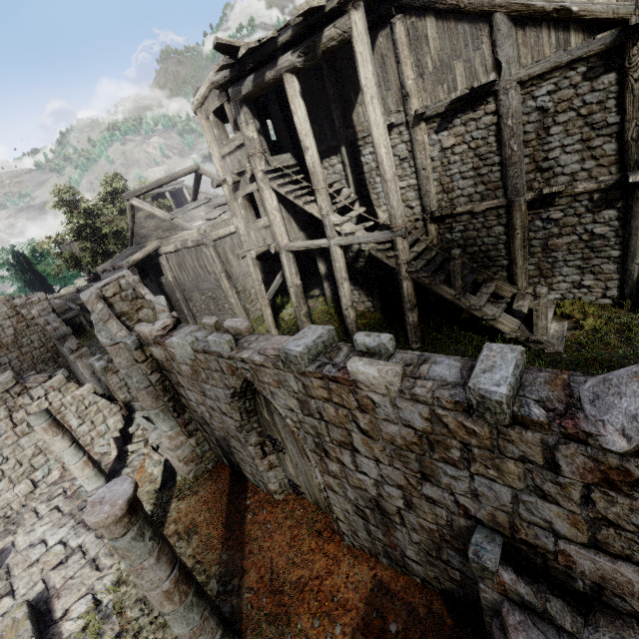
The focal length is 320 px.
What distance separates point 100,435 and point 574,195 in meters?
17.3

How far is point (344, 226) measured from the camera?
10.1 m

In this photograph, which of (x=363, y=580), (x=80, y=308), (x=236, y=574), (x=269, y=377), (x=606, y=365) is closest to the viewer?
(x=269, y=377)

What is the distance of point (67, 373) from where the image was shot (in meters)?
11.8

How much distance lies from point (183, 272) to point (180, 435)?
12.1 meters

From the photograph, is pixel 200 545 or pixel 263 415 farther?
pixel 200 545

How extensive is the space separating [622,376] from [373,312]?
36.4 feet

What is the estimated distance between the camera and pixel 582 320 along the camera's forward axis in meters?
8.77

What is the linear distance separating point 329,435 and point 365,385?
1405 millimetres

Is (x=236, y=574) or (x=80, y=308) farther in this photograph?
(x=80, y=308)

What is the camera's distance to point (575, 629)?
3074 mm

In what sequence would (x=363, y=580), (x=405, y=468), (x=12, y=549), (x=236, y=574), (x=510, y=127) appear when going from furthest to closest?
(x=12, y=549) > (x=510, y=127) > (x=236, y=574) > (x=363, y=580) > (x=405, y=468)

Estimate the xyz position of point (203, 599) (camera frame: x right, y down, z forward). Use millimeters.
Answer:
(-1752, 4218, 4812)

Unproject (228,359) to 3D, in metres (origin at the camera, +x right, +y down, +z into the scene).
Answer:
(-1.60, 0.71, 5.60)

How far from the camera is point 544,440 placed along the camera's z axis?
8.86ft

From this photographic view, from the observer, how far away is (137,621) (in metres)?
6.34

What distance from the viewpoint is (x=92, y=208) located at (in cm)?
2595

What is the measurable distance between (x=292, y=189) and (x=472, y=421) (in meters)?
9.33

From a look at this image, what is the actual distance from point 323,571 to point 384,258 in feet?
25.7

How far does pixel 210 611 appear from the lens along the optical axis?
4898mm

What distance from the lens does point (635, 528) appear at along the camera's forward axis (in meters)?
2.56

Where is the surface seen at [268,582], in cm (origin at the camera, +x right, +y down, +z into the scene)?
(-98, 499, 606)

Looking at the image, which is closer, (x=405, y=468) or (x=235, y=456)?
(x=405, y=468)
